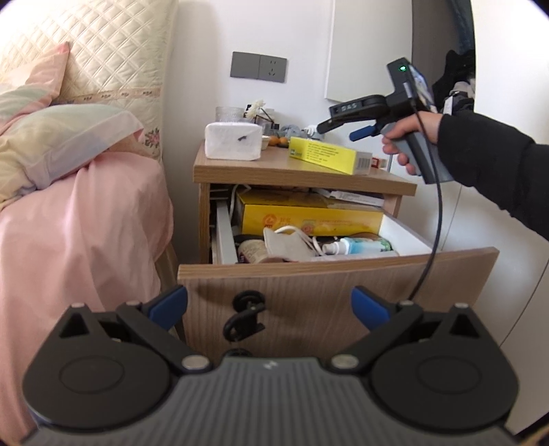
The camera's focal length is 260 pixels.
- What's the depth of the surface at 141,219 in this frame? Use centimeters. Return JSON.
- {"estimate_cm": 36.9}
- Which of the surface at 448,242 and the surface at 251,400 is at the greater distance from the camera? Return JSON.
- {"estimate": "surface at 448,242"}
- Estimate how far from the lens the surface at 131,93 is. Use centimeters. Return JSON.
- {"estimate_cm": 50.4}
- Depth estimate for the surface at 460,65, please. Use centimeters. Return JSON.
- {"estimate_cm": 66.2}
